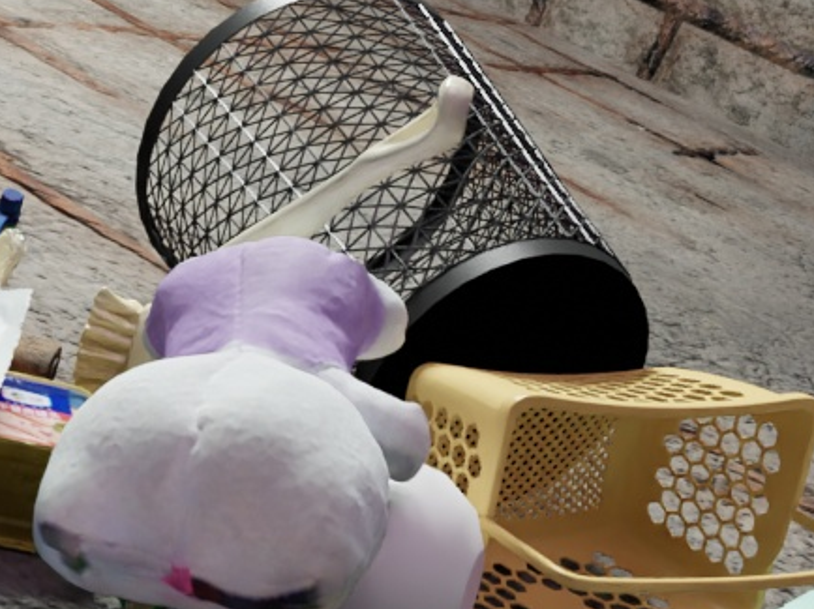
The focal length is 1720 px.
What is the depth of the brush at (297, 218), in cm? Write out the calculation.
Edges: (75, 354), (469, 112)
Real size across the line of sight ≈ 20.8 cm
Apparent size = sqrt((469 - 75)^2 + (354 - 112)^2) = 462 px
Distance from the camera = focal length * real size / apparent size = 1720 * 20.8 / 462 = 77.4 cm
